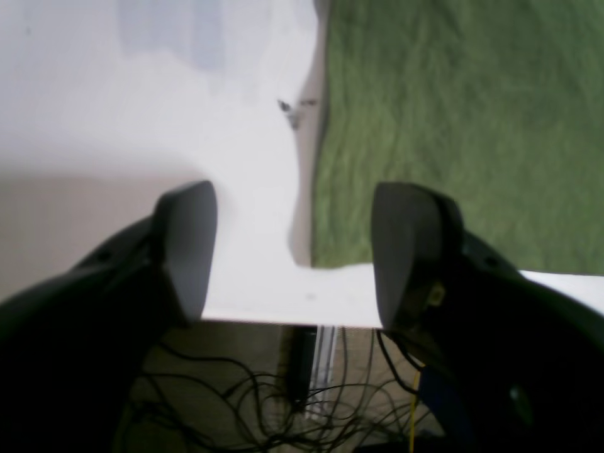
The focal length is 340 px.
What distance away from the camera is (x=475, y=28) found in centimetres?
18.4

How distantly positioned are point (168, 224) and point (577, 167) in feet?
0.740

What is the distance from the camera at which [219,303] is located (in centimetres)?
15.3

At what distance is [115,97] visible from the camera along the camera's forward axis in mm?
138

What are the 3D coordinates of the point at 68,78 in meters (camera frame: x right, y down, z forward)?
(-0.092, -0.058, 0.134)

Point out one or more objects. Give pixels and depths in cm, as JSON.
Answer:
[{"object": "T-shirt", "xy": [489, 125], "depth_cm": 18.2}]

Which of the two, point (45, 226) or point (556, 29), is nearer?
point (45, 226)

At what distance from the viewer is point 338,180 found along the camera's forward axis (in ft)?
0.533

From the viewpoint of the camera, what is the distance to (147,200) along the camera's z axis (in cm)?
14.2

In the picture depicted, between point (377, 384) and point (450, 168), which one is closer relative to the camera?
point (450, 168)

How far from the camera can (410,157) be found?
6.71 inches

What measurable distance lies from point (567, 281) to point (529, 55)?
13.2 cm

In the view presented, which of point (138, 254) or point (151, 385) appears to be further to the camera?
point (151, 385)

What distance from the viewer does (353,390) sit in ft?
3.301

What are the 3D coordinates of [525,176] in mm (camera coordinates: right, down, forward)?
(122, -27, 188)

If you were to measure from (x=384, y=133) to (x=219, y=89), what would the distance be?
0.260ft

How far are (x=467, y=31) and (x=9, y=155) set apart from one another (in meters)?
0.221

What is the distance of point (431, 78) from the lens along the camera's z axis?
0.173m
